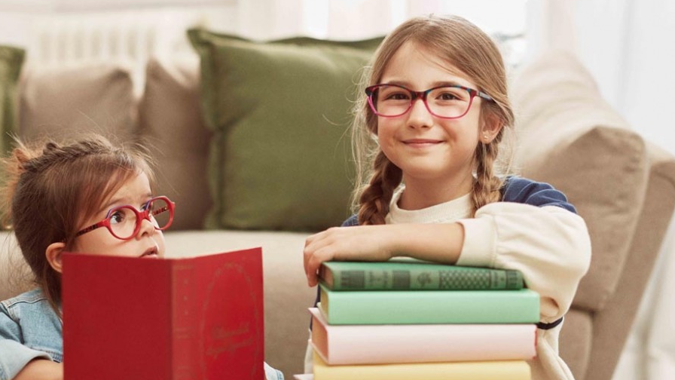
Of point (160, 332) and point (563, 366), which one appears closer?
point (160, 332)

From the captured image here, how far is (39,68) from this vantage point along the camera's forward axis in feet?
8.38

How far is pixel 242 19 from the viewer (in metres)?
3.26

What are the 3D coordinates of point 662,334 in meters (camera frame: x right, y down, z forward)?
(0.95, 0.42, 2.44)

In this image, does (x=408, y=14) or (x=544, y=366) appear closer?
(x=544, y=366)

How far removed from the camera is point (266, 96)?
2.21m

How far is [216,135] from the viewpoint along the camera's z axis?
7.49 ft

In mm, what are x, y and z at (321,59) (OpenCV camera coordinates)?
(-44, -351, 2269)

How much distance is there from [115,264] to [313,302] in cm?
95

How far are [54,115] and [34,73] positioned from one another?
216 millimetres

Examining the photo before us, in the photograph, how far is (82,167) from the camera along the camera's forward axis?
1159 millimetres

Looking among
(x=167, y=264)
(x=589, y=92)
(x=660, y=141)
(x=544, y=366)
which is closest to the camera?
(x=167, y=264)

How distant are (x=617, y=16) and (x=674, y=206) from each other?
1.06 meters

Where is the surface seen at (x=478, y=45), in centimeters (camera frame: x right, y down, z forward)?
(21, -21, 122)

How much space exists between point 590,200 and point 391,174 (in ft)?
1.55

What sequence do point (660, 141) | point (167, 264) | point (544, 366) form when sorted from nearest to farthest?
1. point (167, 264)
2. point (544, 366)
3. point (660, 141)

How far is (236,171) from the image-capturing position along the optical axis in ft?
7.19

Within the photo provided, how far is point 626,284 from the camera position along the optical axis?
67.3 inches

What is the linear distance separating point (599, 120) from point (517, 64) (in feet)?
3.86

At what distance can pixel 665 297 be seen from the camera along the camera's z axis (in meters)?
2.45

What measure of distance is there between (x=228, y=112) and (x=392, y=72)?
1.10m

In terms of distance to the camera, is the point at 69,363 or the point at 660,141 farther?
the point at 660,141

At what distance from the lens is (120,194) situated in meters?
1.15
